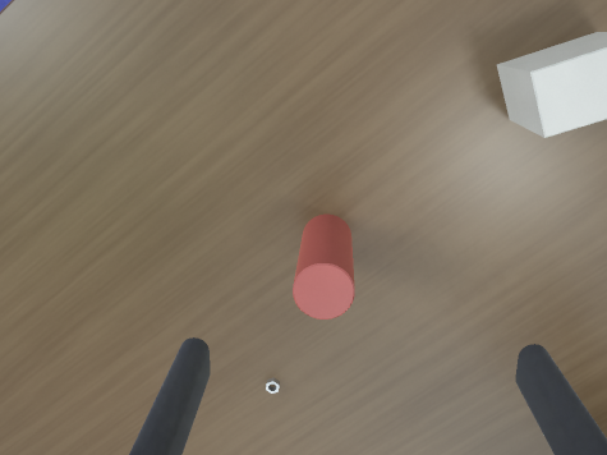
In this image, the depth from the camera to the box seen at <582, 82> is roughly 27.7 cm.
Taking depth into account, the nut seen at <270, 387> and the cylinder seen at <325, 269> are 16.4 cm apart.
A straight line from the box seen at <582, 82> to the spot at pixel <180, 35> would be 23.5 cm long.
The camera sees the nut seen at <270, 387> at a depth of 42.6 cm.
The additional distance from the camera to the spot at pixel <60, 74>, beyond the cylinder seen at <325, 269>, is 5.8 cm.
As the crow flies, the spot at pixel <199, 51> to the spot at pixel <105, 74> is 6.4 cm.
